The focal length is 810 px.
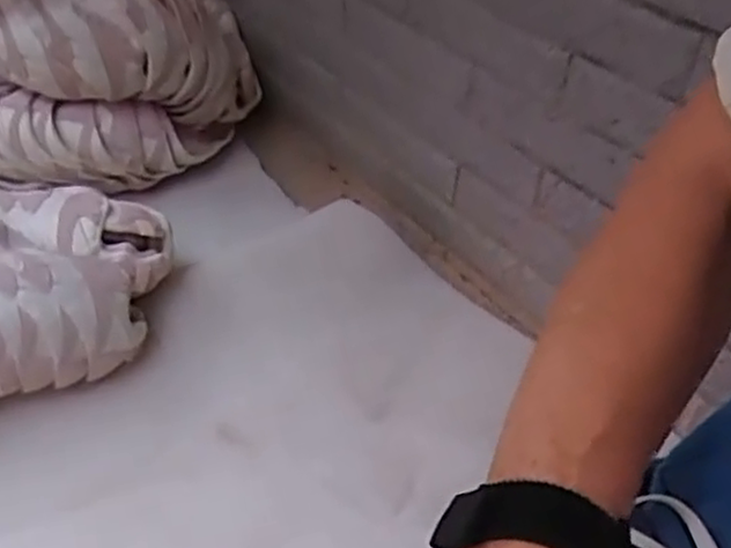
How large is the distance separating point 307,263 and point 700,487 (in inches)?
27.97

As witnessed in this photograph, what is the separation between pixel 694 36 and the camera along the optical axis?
0.672 meters

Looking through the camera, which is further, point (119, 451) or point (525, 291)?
point (525, 291)

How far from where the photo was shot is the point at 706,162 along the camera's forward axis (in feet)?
1.023

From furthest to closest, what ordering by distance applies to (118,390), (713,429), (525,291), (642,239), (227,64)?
(227,64), (525,291), (118,390), (713,429), (642,239)

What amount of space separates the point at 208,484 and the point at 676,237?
614mm

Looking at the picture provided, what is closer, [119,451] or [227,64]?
[119,451]

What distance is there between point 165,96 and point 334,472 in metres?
0.597

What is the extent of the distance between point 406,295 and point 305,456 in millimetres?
269

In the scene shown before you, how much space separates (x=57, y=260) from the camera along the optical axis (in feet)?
2.669

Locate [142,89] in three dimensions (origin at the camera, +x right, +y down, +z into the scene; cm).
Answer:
(-30.4, -25.2, 109.5)

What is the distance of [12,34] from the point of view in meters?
1.032

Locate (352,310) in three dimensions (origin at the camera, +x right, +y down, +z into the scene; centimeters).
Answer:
(-1.6, 4.5, 99.0)

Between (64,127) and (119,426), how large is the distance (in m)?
0.458

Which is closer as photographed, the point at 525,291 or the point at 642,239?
the point at 642,239

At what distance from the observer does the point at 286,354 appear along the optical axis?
93.2 cm

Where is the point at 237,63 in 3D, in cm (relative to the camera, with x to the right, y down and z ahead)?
(-19.3, -31.9, 121.5)

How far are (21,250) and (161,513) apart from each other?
0.986ft

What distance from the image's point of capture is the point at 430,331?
3.215ft

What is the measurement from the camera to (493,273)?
1007 mm

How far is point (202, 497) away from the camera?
2.614 ft

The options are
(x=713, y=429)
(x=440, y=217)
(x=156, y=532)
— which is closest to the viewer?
(x=713, y=429)

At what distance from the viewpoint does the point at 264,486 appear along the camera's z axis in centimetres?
81.1
